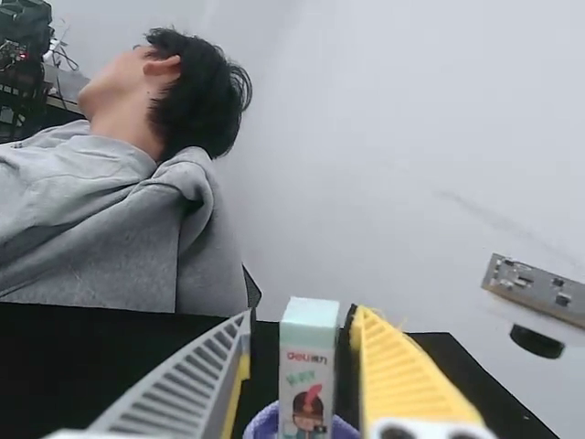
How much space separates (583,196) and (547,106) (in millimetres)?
158

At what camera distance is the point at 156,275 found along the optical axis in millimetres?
523

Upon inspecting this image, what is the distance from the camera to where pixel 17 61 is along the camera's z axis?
111.2cm

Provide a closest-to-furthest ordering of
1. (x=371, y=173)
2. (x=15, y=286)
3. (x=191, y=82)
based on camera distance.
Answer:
(x=15, y=286) < (x=191, y=82) < (x=371, y=173)

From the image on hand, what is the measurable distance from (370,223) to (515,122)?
345mm

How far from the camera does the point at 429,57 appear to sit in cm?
86.6

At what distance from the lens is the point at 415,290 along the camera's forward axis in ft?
2.68

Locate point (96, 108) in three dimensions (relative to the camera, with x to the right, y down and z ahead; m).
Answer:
(-0.302, -0.173, 0.679)

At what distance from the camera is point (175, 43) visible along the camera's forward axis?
0.66m

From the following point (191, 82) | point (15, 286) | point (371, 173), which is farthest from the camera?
point (371, 173)

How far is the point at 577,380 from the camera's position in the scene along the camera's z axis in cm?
59.0

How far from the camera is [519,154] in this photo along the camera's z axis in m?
0.70

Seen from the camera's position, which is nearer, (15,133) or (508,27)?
(508,27)

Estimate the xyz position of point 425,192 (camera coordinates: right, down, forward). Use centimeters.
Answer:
(28.6, -4.5, 83.0)

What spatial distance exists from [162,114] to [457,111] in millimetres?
545

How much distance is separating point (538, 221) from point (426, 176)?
22.8cm

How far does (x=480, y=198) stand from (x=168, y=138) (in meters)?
0.55

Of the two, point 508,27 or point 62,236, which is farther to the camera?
point 508,27

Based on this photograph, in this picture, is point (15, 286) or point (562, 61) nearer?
point (15, 286)

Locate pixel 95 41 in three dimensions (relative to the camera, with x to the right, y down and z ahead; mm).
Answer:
(-790, -734, 1769)

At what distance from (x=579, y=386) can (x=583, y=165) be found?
0.32 metres

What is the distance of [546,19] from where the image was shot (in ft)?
2.26

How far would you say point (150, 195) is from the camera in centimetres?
51.2
